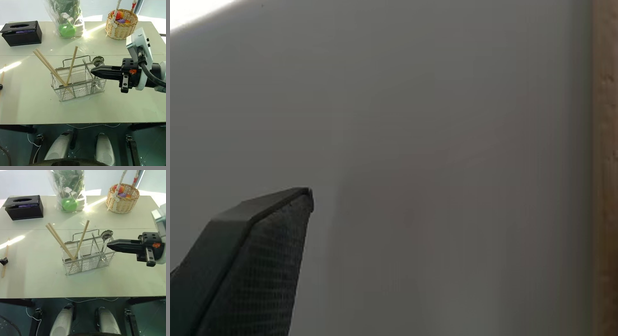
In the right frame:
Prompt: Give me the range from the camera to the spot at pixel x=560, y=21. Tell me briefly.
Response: Looks like 11.5cm.

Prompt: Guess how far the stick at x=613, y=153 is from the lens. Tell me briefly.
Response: Roughly 10.1cm.

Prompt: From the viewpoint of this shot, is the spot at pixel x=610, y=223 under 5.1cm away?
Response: No

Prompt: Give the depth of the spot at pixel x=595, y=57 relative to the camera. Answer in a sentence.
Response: It's about 10.9cm away.

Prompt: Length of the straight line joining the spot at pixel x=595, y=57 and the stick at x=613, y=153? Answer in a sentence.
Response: I'd say 2.3cm.

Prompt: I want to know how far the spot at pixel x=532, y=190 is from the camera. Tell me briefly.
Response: Around 10.5cm.

